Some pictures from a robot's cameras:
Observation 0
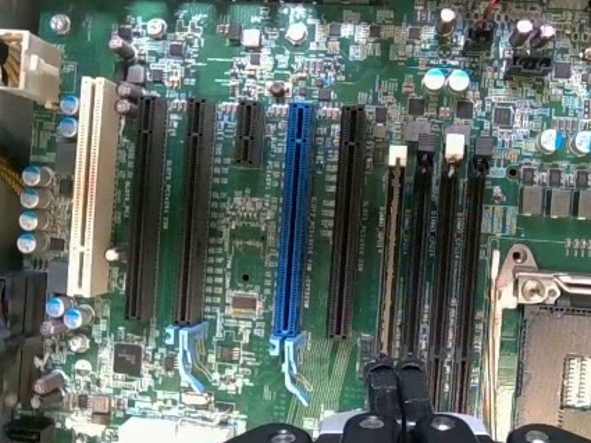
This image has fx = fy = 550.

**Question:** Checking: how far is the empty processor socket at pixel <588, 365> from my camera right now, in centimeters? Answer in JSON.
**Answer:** {"answer_cm": 19.7}

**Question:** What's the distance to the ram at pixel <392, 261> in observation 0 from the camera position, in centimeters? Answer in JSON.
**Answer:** {"answer_cm": 20.2}

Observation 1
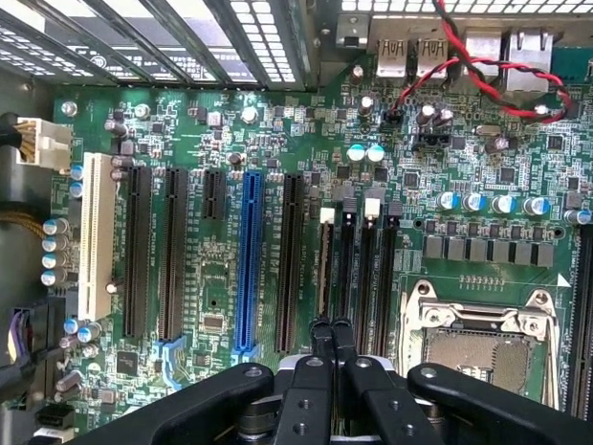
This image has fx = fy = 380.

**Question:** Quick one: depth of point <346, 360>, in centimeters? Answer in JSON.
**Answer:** {"answer_cm": 11.8}

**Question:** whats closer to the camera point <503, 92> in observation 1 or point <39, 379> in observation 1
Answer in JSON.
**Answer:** {"answer": "point <503, 92> in observation 1"}

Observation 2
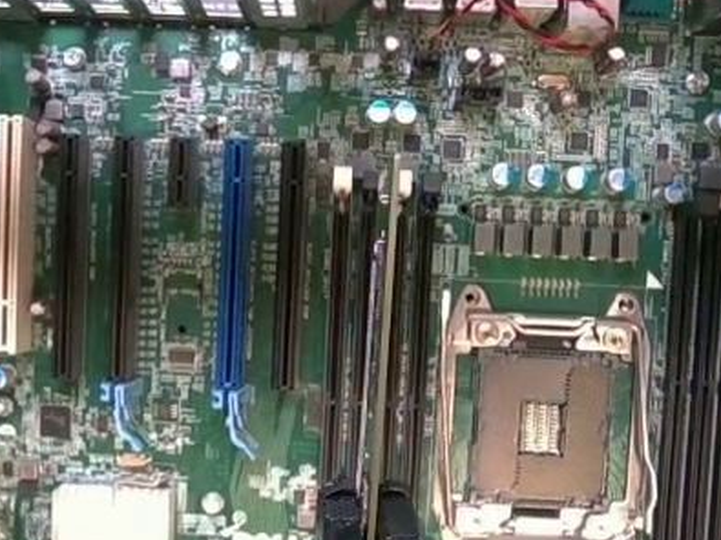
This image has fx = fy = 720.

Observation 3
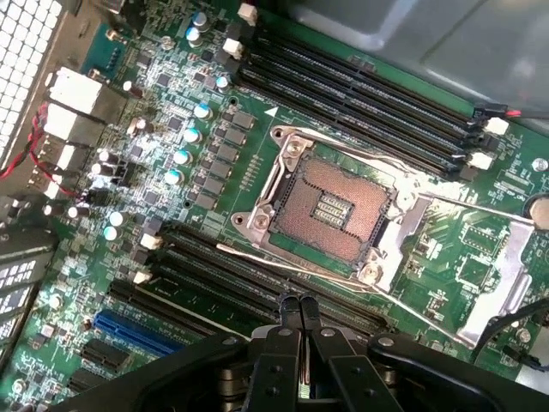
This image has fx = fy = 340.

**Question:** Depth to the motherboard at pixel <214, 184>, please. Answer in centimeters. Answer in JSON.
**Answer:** {"answer_cm": 19.2}

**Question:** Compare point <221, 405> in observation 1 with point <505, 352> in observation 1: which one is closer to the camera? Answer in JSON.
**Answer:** {"answer": "point <221, 405> in observation 1"}

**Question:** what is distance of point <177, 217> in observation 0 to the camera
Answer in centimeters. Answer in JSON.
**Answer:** {"answer_cm": 22.8}

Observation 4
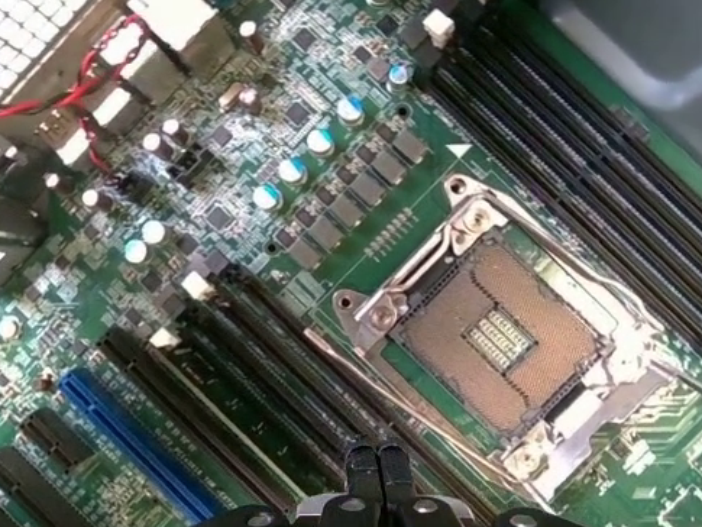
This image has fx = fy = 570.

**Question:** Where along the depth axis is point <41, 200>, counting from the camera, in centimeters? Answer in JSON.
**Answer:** {"answer_cm": 20.4}

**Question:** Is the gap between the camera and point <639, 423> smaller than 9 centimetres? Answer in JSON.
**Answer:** {"answer": false}

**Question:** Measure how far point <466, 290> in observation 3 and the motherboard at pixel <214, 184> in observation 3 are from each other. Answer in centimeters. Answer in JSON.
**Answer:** {"answer_cm": 16.0}

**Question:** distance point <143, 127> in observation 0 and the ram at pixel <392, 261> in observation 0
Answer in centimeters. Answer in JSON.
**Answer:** {"answer_cm": 11.0}

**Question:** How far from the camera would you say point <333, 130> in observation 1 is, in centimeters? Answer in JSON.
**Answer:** {"answer_cm": 19.0}

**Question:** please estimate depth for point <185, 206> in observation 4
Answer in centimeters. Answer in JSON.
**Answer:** {"answer_cm": 20.4}

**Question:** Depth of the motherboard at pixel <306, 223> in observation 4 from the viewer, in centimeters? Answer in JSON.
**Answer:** {"answer_cm": 20.1}

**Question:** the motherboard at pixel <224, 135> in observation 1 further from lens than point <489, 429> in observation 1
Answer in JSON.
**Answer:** {"answer": true}

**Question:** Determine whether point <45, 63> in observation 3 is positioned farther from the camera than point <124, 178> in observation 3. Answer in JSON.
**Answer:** {"answer": false}

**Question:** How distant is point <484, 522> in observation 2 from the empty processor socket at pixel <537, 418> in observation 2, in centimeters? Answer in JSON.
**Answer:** {"answer_cm": 4.3}

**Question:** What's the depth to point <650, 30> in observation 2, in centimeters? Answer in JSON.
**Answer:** {"answer_cm": 27.2}

